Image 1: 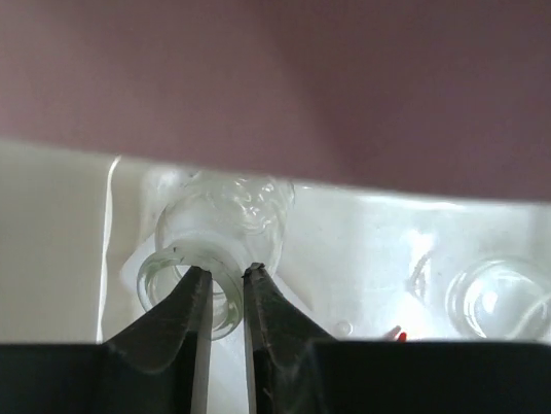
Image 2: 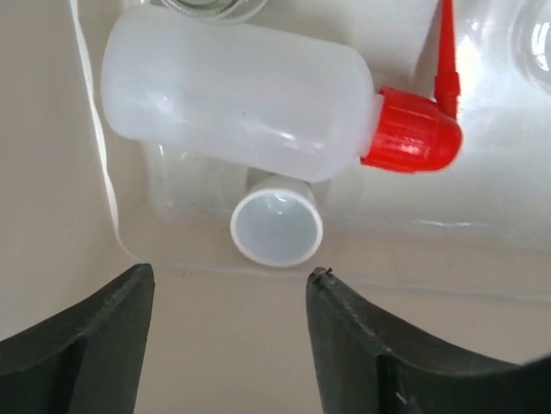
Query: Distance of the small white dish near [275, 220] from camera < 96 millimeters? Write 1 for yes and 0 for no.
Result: 0
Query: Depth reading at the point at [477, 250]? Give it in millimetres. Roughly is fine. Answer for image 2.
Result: 252
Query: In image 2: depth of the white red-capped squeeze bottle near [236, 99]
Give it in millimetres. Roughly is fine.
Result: 181
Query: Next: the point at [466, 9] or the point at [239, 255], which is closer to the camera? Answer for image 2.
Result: point at [466, 9]
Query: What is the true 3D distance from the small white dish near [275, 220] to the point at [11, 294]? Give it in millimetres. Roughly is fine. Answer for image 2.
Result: 121
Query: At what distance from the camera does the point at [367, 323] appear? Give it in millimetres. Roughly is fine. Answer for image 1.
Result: 255
